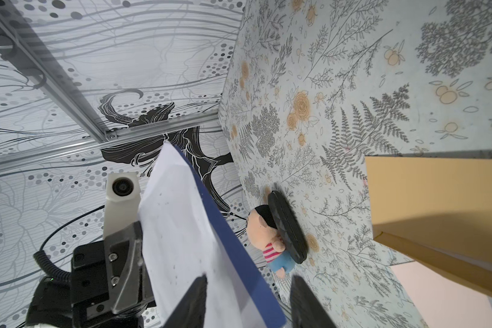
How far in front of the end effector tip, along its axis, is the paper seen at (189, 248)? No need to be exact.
3 centimetres more.
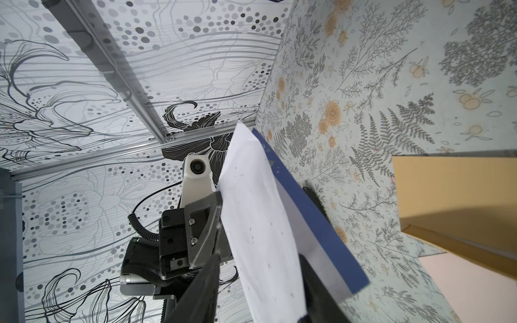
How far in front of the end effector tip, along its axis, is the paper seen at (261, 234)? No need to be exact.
3 centimetres more.
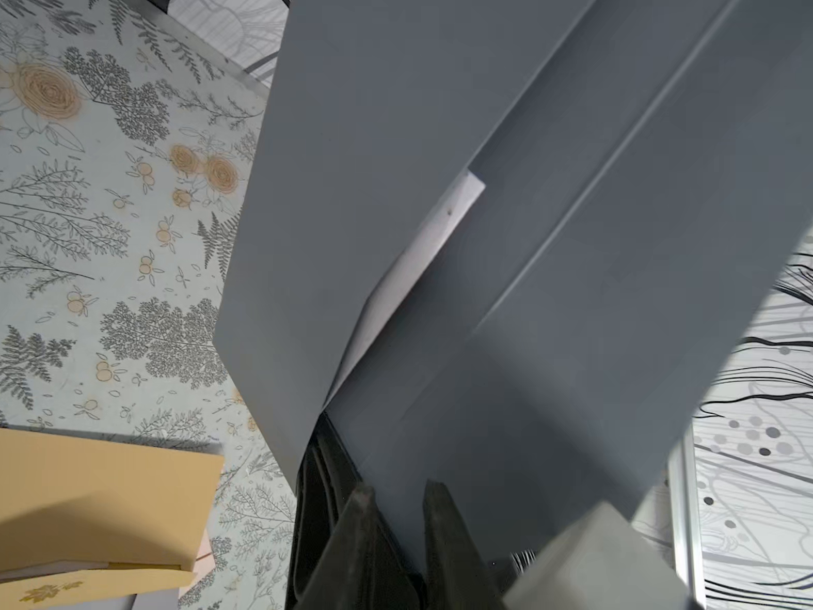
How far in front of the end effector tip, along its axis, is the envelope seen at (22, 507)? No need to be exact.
10 centimetres more.
